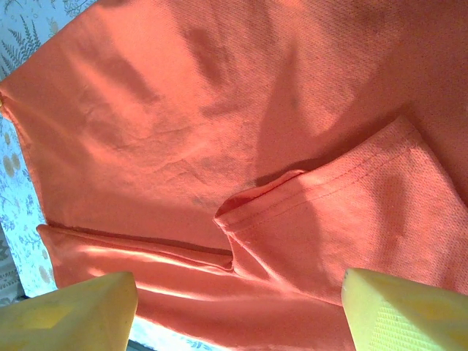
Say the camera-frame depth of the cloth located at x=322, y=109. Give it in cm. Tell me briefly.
Estimated at 18 centimetres.
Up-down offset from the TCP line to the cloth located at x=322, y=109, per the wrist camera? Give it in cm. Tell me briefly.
Nudge it 3 centimetres up.
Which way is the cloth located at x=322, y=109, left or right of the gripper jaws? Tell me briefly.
The cloth located at x=322, y=109? right.
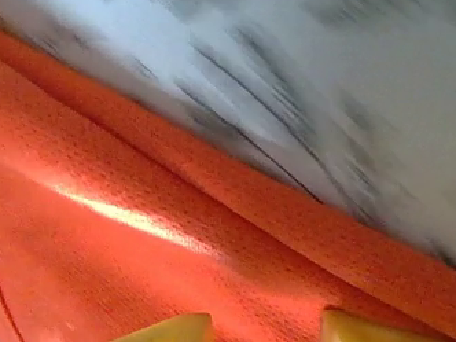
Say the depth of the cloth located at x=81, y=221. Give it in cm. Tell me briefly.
Estimated at 13 centimetres.
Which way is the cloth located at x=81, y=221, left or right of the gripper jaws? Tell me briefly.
The cloth located at x=81, y=221? left.
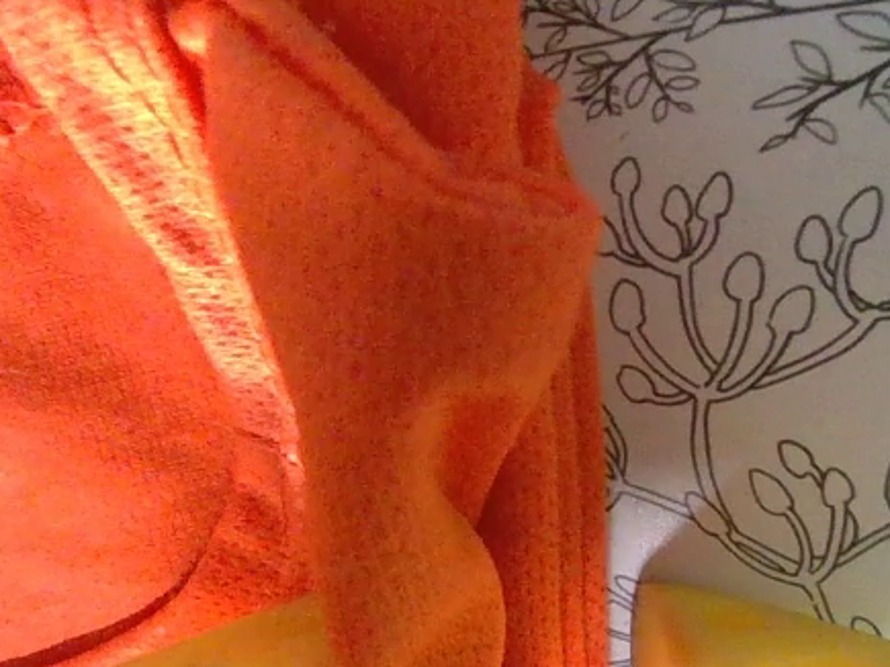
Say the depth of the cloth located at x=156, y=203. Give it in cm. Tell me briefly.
Estimated at 8 centimetres.
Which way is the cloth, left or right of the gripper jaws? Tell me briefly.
The cloth? left.
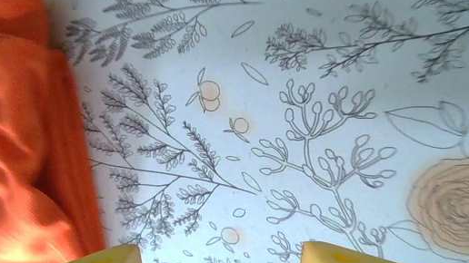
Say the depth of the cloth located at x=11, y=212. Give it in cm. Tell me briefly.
Estimated at 17 centimetres.
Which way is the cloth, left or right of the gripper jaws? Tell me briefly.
The cloth? left.
